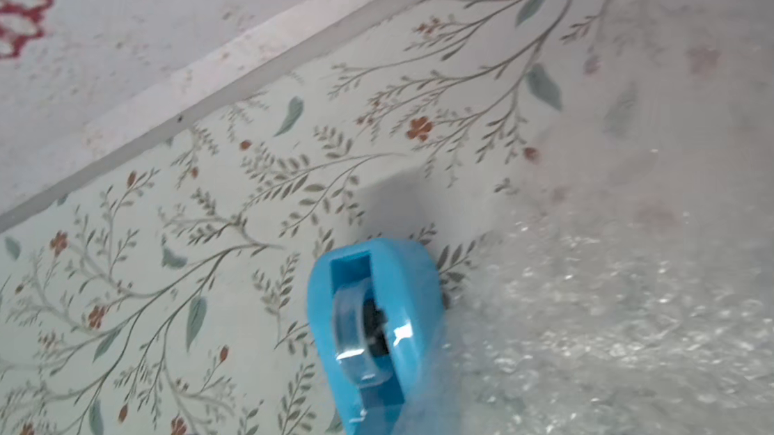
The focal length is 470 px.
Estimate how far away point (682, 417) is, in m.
0.191
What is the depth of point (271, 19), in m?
0.331
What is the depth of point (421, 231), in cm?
25.2
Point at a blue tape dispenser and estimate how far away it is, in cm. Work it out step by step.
Location: (376, 298)
Edges: (322, 365), (442, 341)
Size in the image = sqrt((442 - 322)^2 + (365 - 341)^2) = 122 px
Real size: about 5.6 cm
Distance = focal length * real size / size in the image = 470 * 5.6 / 122 = 21.6 cm
